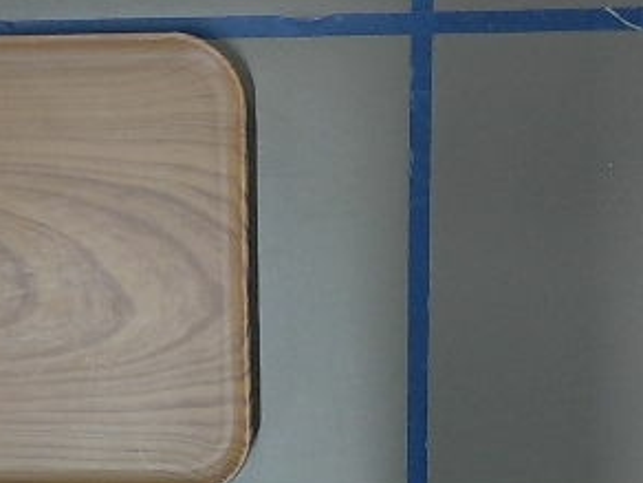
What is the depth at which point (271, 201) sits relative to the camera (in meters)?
0.49

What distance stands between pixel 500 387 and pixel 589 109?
139mm

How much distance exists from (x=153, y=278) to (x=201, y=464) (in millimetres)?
97

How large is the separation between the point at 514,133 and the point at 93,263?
0.21 meters

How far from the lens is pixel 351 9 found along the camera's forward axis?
476 mm

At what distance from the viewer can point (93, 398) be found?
50.1 centimetres

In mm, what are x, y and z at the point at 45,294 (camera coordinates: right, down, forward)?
(-135, 26, 494)

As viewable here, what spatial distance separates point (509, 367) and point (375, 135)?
0.428 ft

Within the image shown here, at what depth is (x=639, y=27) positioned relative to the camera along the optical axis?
478 millimetres

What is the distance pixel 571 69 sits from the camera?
0.48 meters

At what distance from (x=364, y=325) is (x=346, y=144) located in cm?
8.8

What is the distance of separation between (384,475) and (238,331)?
0.10 meters

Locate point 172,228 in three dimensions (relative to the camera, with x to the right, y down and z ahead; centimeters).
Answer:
(-7.2, -0.6, 48.9)

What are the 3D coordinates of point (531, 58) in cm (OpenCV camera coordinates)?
(9.7, -8.4, 48.0)

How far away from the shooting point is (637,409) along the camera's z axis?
50.5cm

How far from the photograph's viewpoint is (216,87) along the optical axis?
47.9 centimetres

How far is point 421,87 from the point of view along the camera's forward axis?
0.48 m

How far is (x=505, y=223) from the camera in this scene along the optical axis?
1.611ft
